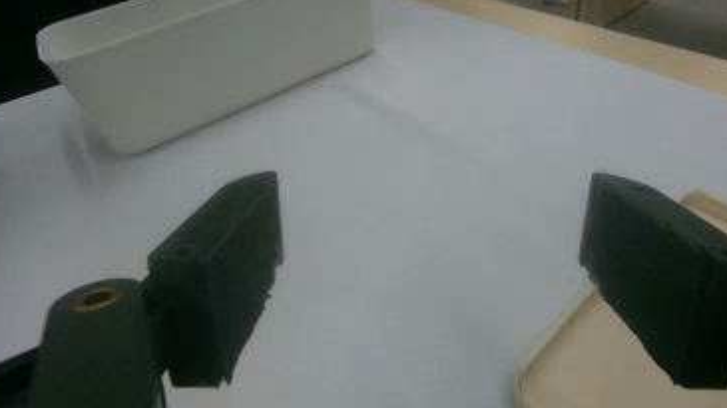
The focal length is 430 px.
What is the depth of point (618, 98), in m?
0.345
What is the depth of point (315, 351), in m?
0.216
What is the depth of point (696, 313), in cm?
6.7
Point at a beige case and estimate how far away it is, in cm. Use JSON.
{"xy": [586, 369], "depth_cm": 19.2}
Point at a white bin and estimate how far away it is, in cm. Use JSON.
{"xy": [170, 58], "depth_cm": 33.6}
